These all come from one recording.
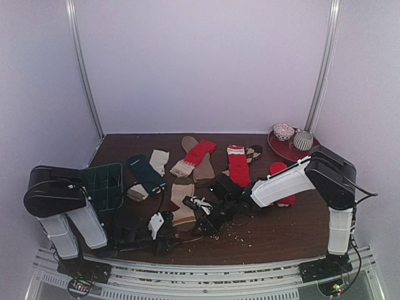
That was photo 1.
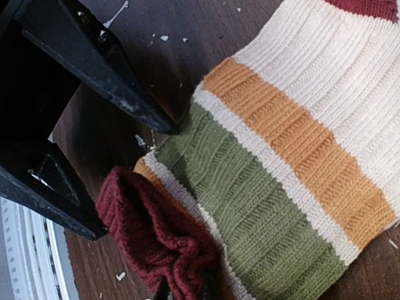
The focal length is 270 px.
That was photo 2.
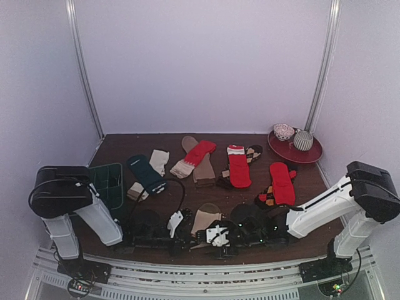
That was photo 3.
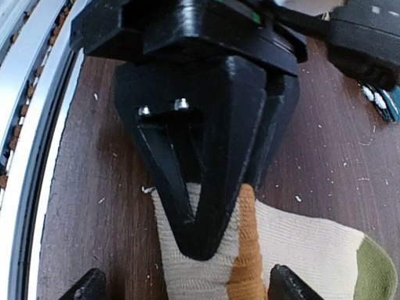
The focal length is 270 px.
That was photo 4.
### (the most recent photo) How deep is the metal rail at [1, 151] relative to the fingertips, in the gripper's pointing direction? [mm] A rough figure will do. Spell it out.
Forty-eight millimetres.

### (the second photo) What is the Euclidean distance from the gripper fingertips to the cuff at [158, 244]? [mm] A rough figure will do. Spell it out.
Twenty-two millimetres.

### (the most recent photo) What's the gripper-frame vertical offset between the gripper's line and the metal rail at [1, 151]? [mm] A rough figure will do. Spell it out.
Up by thirty-three millimetres.

